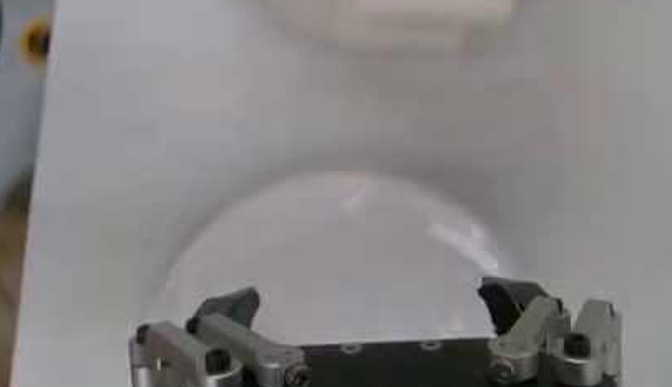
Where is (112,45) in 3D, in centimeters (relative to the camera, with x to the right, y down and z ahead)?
(-18.1, -11.9, 43.7)

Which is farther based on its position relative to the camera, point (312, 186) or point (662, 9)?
point (662, 9)

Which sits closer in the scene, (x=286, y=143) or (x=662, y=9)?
(x=286, y=143)

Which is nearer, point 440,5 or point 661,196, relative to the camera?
point 440,5

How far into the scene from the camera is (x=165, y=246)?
1.417 feet

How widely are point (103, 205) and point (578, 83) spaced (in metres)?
0.421

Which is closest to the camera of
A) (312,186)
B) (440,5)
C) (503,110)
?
(440,5)

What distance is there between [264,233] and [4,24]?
72.6 centimetres

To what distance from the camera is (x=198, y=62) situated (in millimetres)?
447

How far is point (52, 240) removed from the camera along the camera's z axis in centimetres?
41.9

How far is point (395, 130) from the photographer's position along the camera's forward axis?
466mm

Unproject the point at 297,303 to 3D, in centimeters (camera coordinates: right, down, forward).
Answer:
(-3.0, 8.5, 43.5)

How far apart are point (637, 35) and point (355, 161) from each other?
0.973 ft

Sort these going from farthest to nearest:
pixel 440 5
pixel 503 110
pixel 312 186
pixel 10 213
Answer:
pixel 10 213 > pixel 503 110 > pixel 312 186 > pixel 440 5

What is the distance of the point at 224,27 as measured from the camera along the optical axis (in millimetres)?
452

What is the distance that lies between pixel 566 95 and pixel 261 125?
0.902ft

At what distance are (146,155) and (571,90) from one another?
37.4 cm

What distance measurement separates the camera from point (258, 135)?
0.449 m

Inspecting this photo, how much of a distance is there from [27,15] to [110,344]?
703mm

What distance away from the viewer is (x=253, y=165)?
1.466ft

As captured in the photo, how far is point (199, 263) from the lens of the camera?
0.422m

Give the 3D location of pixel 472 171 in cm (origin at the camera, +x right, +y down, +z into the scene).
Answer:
(11.8, -1.9, 47.1)

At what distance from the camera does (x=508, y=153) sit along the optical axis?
18.78 inches
